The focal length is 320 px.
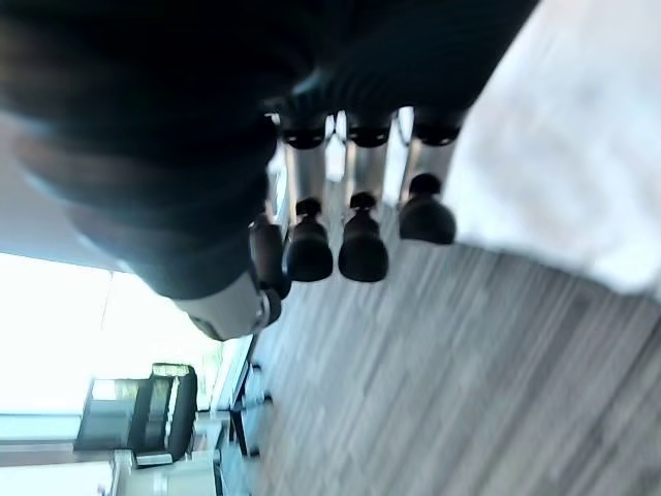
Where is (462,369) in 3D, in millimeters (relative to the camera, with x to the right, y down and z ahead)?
(376, 270, 835)

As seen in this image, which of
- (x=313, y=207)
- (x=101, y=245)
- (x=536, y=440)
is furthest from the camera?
(x=536, y=440)

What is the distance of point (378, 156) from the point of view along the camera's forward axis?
0.129m

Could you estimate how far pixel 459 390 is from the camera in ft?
2.746

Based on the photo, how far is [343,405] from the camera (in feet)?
3.988

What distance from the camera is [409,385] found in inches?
38.21

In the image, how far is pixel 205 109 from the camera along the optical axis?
51mm

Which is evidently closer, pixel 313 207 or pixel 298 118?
pixel 298 118

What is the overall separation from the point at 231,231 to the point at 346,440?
1.287 meters

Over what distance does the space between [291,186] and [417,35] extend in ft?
0.243

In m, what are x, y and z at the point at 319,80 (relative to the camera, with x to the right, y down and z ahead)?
(0.001, -0.041, 0.074)

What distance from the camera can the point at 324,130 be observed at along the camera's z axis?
117 millimetres

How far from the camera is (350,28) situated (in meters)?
0.061

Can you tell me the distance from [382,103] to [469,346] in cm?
86.3

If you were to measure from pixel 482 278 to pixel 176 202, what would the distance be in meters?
0.879

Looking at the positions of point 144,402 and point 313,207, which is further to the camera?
point 144,402

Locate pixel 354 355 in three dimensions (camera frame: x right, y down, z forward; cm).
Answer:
(14.6, 33.8, 119.3)

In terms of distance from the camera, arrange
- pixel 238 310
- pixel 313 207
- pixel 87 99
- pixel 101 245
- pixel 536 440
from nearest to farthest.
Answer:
pixel 87 99 → pixel 101 245 → pixel 238 310 → pixel 313 207 → pixel 536 440

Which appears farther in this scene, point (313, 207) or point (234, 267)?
point (313, 207)

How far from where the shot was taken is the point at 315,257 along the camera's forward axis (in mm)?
133

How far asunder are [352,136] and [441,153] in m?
0.033

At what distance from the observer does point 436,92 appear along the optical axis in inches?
3.29

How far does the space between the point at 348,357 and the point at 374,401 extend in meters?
0.189
